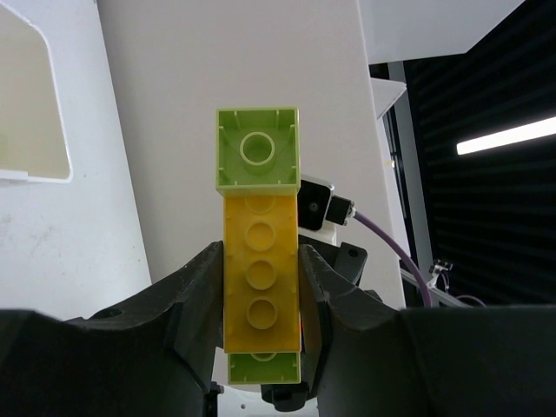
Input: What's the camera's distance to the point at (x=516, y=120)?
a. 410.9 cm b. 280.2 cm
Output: b. 280.2 cm
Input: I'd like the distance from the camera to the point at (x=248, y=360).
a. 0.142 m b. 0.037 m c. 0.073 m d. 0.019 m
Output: a. 0.142 m
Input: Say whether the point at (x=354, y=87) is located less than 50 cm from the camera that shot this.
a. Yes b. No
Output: b. No
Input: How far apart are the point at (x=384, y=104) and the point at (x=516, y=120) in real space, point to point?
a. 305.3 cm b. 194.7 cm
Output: b. 194.7 cm
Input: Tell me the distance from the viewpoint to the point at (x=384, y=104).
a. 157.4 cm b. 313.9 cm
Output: a. 157.4 cm
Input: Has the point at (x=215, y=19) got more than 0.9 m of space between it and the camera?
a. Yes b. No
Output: b. No
